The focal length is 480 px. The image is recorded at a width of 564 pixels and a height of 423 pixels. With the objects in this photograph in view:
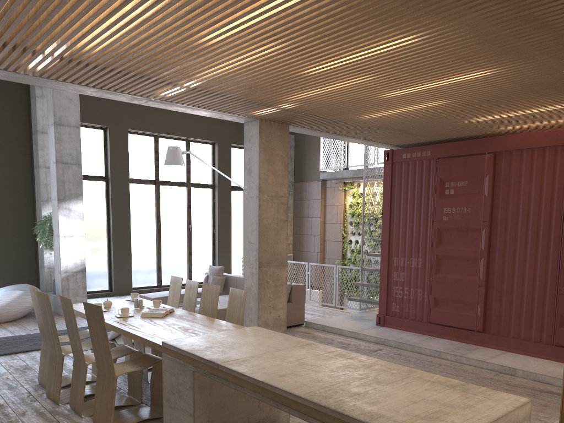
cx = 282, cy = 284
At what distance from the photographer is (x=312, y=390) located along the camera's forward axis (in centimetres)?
292

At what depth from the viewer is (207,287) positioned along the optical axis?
583 centimetres

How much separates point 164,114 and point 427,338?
9.27 meters

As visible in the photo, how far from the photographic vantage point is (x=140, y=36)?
11.5 ft

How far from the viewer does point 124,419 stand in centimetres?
462

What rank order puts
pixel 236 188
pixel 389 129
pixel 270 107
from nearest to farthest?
pixel 270 107 < pixel 389 129 < pixel 236 188

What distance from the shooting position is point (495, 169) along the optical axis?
6.98 metres

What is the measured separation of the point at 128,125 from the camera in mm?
12320

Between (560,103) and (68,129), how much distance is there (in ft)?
27.8

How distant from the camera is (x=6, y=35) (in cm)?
353

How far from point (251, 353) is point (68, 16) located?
104 inches

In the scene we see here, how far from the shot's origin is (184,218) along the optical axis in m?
13.9

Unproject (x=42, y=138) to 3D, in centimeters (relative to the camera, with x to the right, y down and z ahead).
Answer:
(-509, -310, 1027)

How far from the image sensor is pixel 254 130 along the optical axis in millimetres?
6357

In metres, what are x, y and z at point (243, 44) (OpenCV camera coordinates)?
(-0.29, -1.82, 3.66)

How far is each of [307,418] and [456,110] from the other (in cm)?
448

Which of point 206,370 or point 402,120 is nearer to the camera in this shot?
point 206,370

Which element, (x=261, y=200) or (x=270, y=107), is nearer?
(x=270, y=107)

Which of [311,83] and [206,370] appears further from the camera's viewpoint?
[311,83]

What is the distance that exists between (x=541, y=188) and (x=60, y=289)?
28.8 ft

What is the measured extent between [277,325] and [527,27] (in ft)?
15.0

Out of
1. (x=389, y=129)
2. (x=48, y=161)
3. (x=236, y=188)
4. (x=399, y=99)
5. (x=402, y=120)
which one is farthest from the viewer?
(x=236, y=188)

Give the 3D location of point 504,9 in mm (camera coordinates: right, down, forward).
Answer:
(1394, -1719, 3022)
